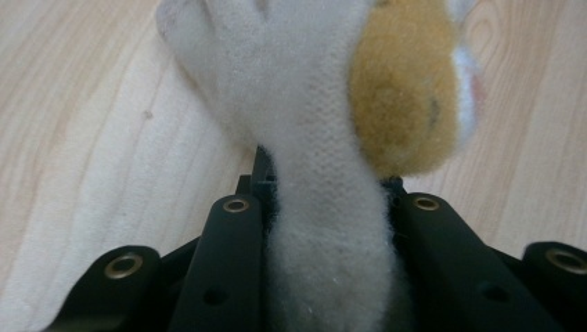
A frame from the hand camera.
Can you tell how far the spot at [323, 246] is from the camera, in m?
0.070 m
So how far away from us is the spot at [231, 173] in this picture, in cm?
12.2 cm
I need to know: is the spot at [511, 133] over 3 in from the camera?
yes
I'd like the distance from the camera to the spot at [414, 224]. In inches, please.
2.8 in
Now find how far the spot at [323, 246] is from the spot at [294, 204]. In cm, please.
1.3 cm
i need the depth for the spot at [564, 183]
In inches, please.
5.2 in
